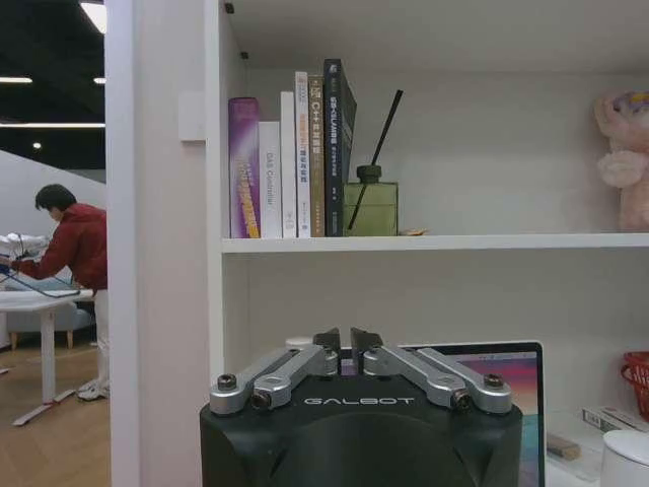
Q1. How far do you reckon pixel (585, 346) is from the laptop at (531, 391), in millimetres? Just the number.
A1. 410

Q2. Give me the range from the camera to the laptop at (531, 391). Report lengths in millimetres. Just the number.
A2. 474

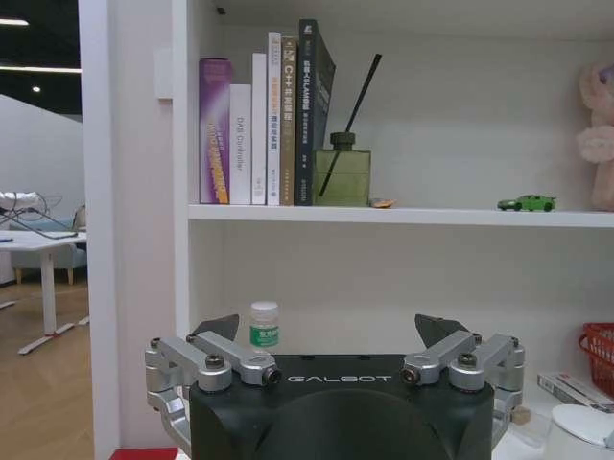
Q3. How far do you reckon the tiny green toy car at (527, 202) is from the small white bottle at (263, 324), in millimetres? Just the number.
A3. 426

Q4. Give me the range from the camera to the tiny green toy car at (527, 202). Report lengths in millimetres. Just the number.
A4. 557

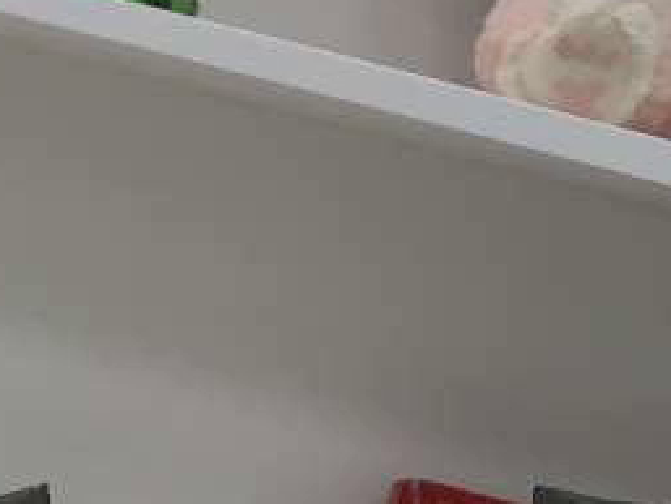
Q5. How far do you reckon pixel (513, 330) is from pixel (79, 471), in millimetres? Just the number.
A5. 307

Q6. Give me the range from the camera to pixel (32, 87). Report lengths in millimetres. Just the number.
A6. 663

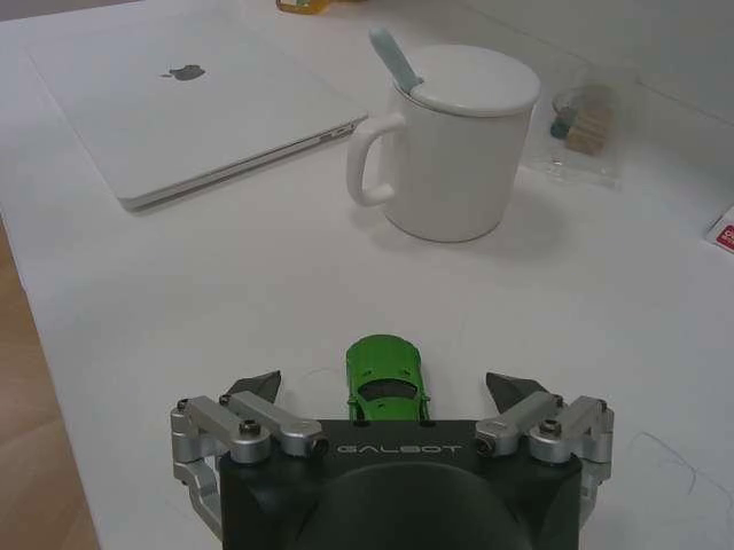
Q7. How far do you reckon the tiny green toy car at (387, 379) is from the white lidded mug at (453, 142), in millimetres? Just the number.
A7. 133

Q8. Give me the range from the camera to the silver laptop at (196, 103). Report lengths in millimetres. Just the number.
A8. 385

